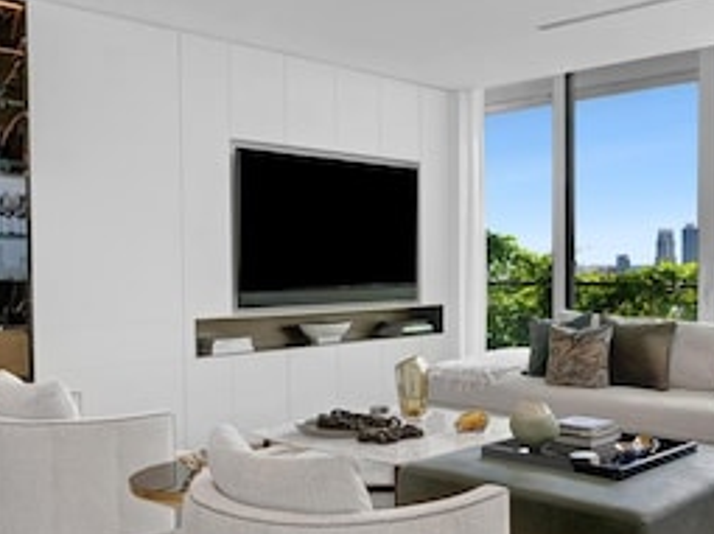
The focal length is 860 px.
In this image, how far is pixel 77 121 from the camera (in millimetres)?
5118

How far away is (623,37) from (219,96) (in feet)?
8.62

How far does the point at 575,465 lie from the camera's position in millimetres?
3343

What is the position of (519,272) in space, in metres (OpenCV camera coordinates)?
(1.46, 0.05, 7.49)

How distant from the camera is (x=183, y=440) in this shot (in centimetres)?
560

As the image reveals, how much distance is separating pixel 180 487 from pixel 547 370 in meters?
2.96

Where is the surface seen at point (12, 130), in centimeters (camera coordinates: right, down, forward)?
(-184, -76, 505)

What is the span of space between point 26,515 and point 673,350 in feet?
11.9

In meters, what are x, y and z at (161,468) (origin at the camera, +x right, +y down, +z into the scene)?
(-0.68, 0.73, 3.28)

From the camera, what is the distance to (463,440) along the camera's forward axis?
12.9ft

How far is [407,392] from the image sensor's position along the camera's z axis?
14.4 ft

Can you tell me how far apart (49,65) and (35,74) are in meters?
0.09

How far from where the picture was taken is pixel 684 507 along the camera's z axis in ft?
9.73

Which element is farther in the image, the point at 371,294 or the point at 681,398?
the point at 371,294

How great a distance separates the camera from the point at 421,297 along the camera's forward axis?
7.08 meters

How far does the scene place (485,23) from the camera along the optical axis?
516 cm

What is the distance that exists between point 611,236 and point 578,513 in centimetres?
419

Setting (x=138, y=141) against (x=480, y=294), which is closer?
(x=138, y=141)

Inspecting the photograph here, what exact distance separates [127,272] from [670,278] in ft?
12.9

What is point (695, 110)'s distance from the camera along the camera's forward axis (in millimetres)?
6227

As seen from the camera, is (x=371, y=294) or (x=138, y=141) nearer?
(x=138, y=141)
